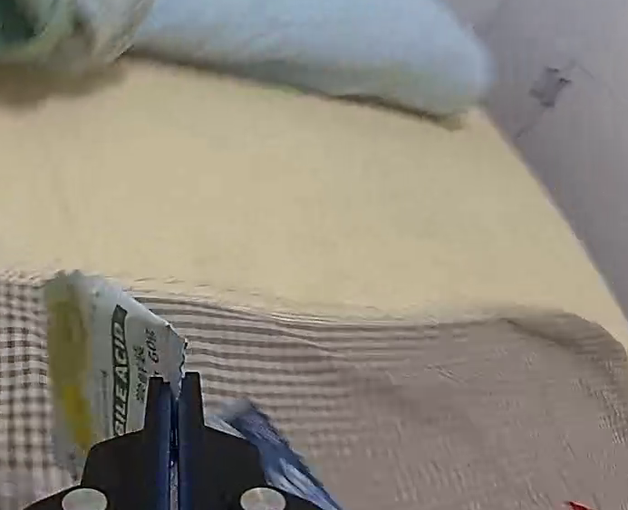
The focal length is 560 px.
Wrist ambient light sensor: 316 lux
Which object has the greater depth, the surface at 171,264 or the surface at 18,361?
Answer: the surface at 171,264
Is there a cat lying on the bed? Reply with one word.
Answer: No
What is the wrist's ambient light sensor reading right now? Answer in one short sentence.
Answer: The ambient light sensor reads 316 lux.
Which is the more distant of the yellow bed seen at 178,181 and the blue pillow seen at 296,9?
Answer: the blue pillow
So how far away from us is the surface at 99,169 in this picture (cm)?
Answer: 64.4cm
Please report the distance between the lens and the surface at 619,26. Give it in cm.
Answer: 158.4cm
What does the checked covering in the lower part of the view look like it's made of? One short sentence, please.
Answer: It looks like it's made of woven fabric.
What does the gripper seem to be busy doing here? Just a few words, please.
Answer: Picking up a small packet
